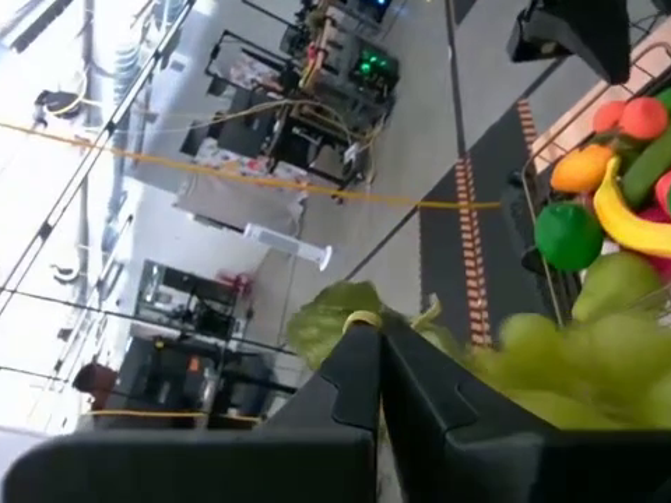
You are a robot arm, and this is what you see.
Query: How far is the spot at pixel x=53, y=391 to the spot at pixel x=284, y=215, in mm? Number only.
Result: 3059
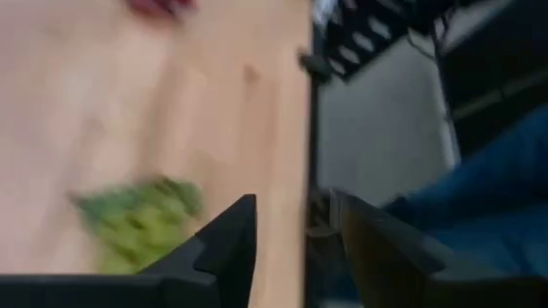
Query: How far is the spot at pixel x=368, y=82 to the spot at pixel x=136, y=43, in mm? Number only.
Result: 1738
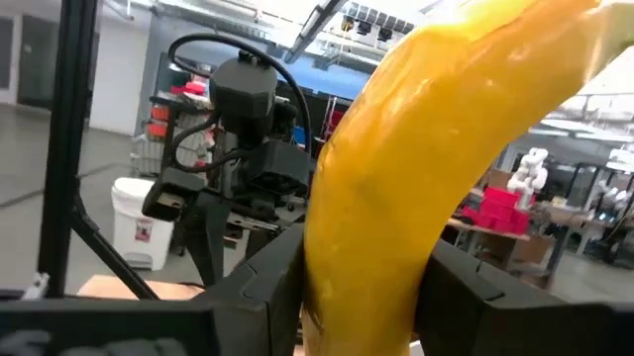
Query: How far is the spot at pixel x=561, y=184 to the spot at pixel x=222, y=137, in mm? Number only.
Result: 5417
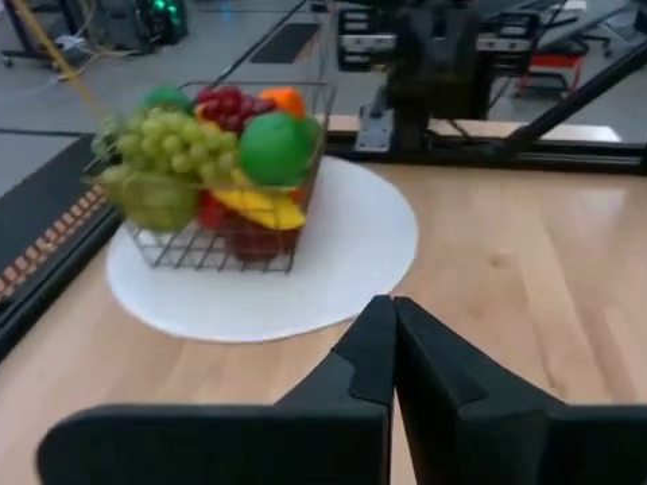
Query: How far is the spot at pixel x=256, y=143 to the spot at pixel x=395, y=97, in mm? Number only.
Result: 322
